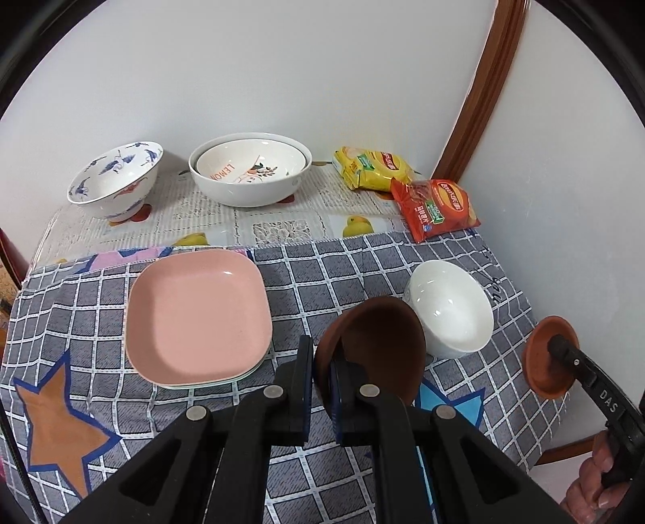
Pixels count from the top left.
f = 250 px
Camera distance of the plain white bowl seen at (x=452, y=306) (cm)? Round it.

Approximately 29 cm.

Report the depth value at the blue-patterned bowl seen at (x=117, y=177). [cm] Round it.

Looks like 31 cm.

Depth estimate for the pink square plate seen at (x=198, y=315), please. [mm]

I'd estimate 231 mm.

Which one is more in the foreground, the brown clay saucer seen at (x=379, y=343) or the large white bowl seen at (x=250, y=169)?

The brown clay saucer sits closer.

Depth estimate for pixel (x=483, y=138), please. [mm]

It's 462 mm away.

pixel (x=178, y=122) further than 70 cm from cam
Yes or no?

no

